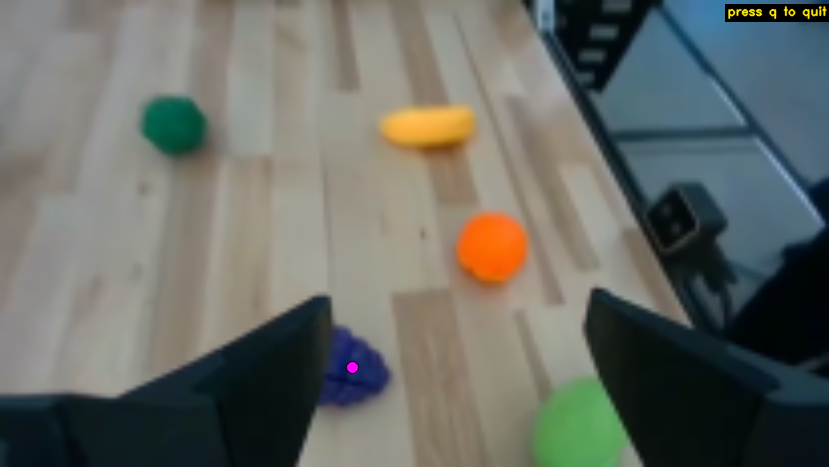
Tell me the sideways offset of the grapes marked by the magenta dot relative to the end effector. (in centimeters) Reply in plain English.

4.9 centimeters to the left or so.

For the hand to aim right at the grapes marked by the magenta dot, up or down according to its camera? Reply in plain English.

It's down.

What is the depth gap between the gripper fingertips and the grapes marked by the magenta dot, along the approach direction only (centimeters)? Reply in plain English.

About 10.9 centimeters.

